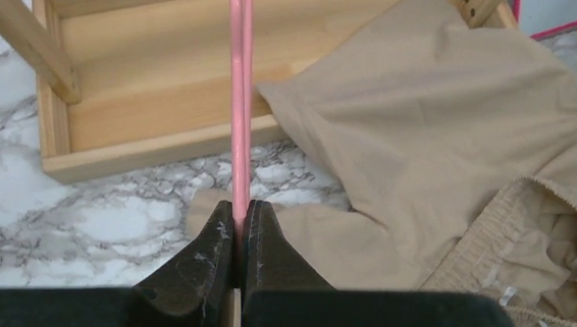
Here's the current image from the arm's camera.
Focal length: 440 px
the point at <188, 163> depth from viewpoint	52 cm
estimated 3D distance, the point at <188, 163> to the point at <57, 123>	15 cm
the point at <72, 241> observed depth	49 cm
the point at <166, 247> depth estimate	49 cm
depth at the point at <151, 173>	51 cm
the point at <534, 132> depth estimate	54 cm
